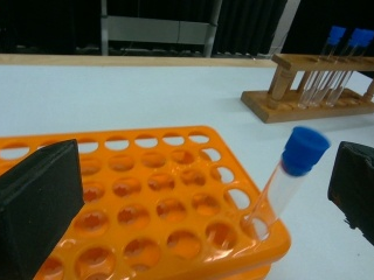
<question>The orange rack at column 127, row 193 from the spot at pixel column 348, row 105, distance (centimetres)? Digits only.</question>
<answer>40.6</answer>
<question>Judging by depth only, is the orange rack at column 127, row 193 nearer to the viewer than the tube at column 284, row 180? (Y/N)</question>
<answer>N</answer>
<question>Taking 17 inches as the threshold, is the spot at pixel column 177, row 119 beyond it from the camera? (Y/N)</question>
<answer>N</answer>
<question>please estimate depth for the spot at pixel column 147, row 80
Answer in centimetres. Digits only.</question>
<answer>39.9</answer>
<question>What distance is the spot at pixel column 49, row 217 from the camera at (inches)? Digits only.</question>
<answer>2.7</answer>
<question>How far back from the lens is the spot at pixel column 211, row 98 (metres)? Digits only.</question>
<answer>0.385</answer>
